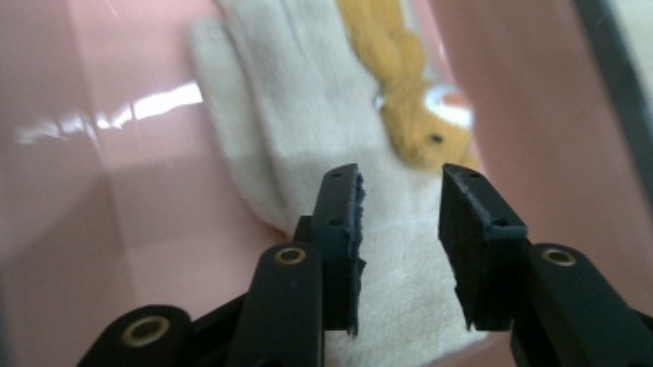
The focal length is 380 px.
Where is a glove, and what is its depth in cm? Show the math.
Pixel: (290, 89)
Edges: (246, 197), (384, 131)
Size in the image = √((384 - 246)² + (197 - 131)²) = 153 px
Actual size ≈ 5.9 cm
Distance from the camera = focal length · actual size / size in the image = 380 · 5.9 / 153 = 14.7 cm
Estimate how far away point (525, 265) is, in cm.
7.0
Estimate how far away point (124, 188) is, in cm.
14.9
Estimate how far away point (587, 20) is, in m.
0.14
